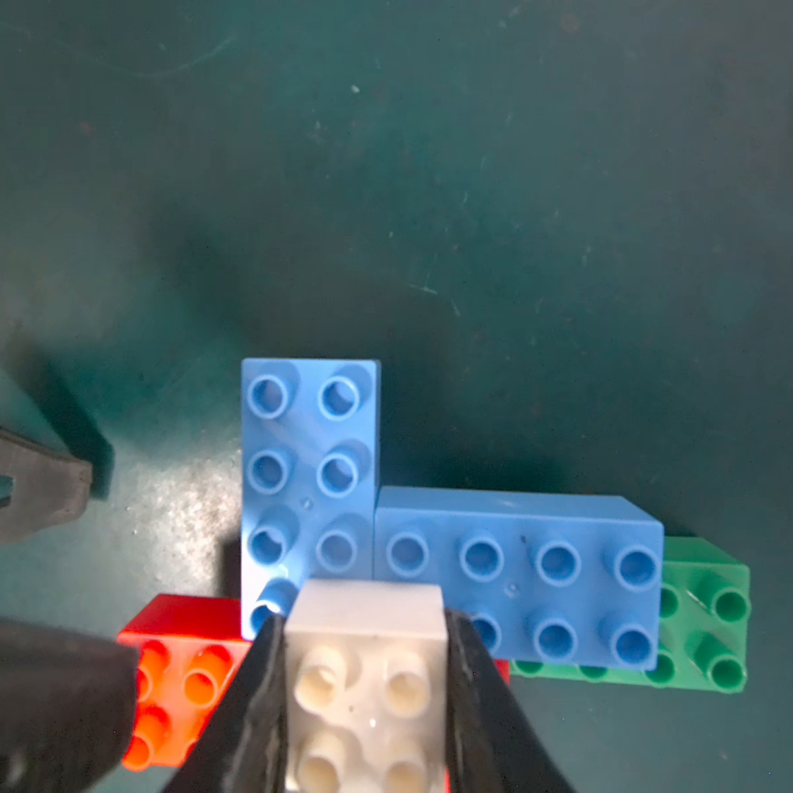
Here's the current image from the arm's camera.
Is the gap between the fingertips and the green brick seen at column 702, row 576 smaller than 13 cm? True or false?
True.

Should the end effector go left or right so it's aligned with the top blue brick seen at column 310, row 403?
Left.

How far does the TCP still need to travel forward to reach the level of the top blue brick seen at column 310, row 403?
2.9 cm.

